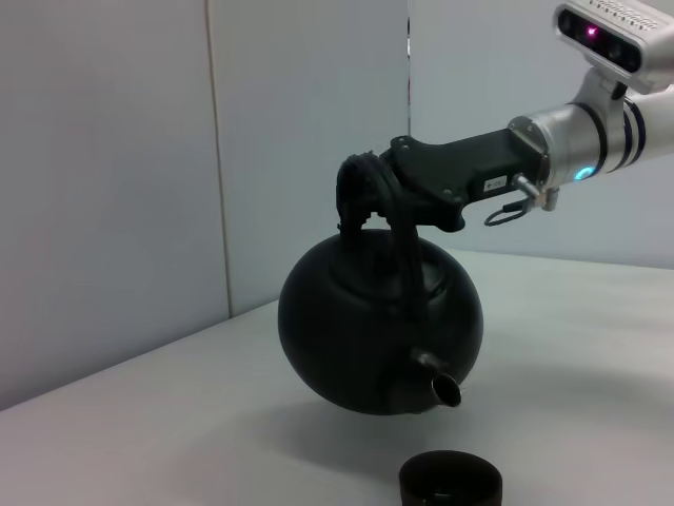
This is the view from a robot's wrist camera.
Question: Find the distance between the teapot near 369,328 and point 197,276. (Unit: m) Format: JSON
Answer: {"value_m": 0.338}

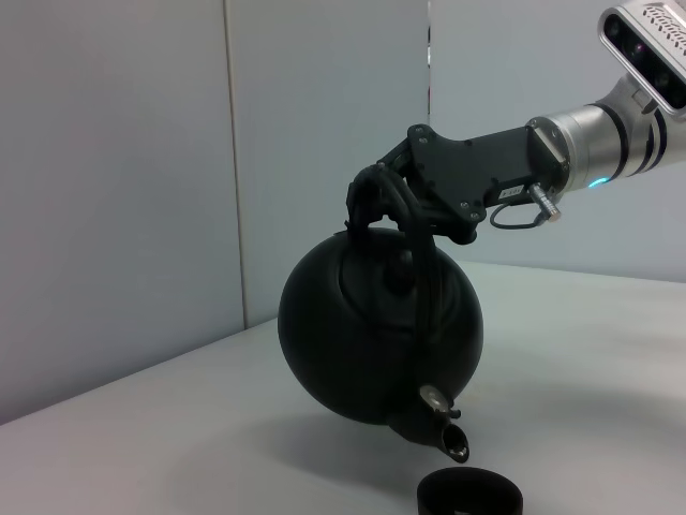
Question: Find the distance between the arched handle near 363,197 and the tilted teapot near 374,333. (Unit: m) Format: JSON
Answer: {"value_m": 0.079}

